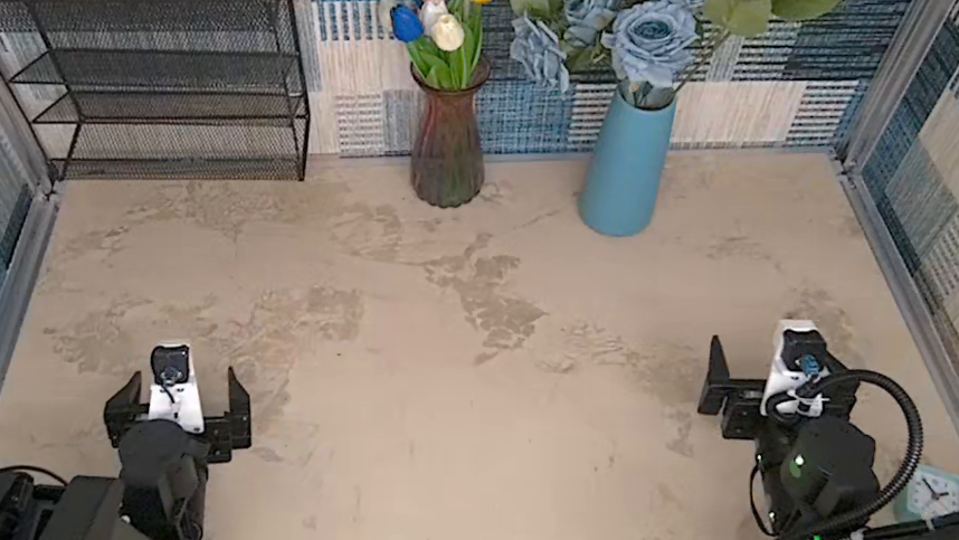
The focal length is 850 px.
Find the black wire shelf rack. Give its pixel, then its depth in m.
(177, 50), 1.131 m
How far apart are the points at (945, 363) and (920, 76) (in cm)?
38.2
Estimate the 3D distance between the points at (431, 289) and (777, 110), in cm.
58.6
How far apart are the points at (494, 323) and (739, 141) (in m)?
0.521
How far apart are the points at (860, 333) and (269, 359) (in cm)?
73.3
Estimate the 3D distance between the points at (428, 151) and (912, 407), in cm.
63.7
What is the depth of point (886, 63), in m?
1.154
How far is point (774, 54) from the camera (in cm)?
116.3
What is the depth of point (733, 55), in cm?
116.8
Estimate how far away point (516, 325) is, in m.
1.060
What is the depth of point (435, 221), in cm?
117.0
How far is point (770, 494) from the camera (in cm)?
75.9
